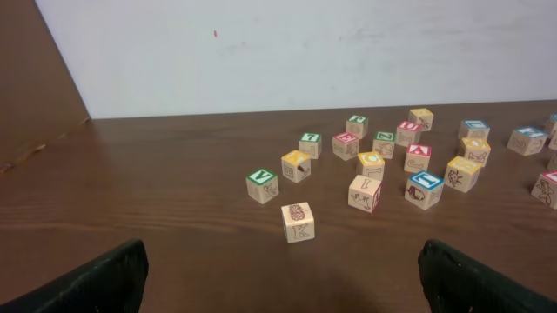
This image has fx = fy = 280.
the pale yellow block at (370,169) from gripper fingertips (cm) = 29.8
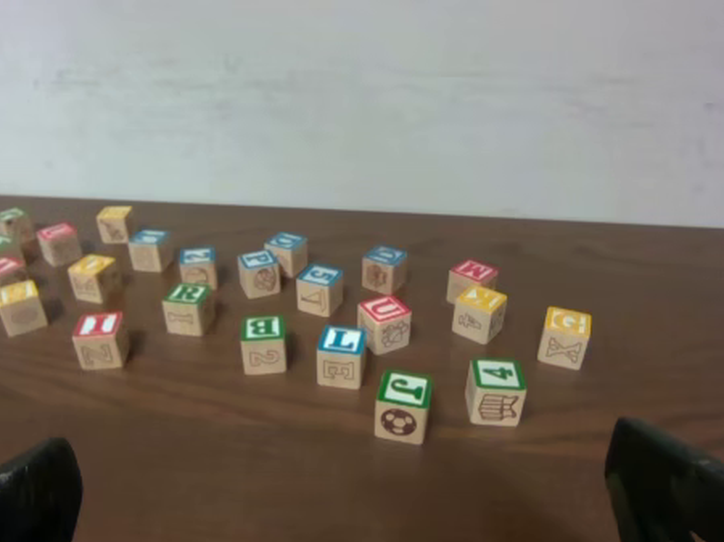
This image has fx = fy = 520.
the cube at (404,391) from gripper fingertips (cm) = 22.4
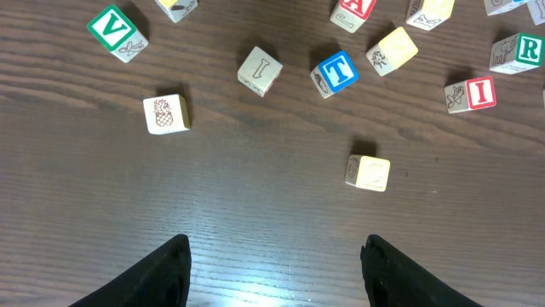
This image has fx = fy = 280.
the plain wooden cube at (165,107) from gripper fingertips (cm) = 18.4
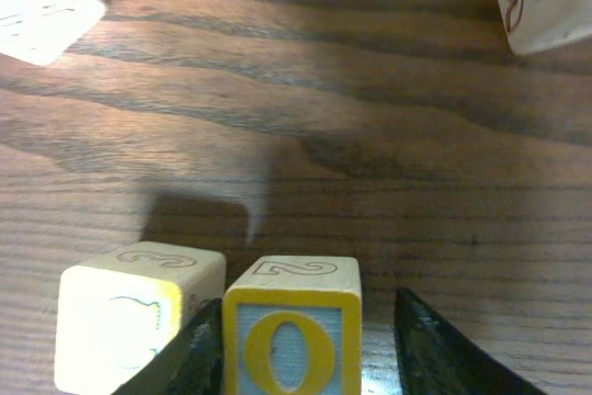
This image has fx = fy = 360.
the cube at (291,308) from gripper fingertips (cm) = 2.3
